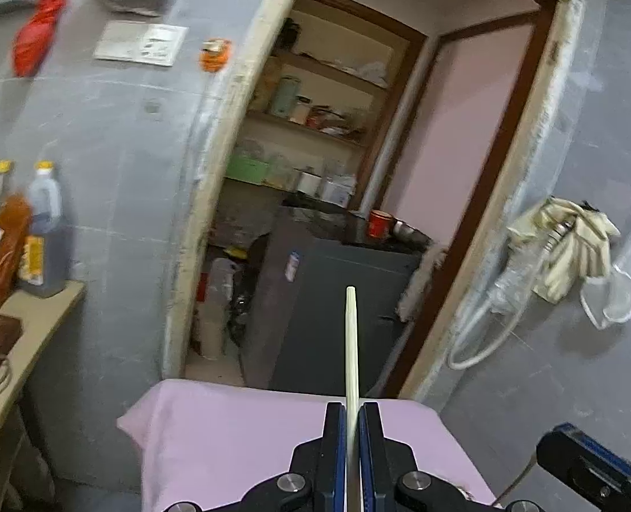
how far away is the pale chopstick seen at (352, 349) from the camera in this shot
In meters, please. About 0.141 meters.
Point (427, 370) and point (629, 326): which of them is farther from the lens? The farther one is point (427, 370).
Range to point (438, 464) (meters)? Point (438, 464) sits about 0.464 meters away.
Depth of point (174, 290) from the viewer (meters)? Looks like 0.725 meters.
Tell me the distance between the pale chopstick seen at (352, 349) and point (174, 290). In meters, please. Somewhere around 0.668 meters.
Depth reading at point (222, 334) (meters)? Somewhere near 1.752 meters.
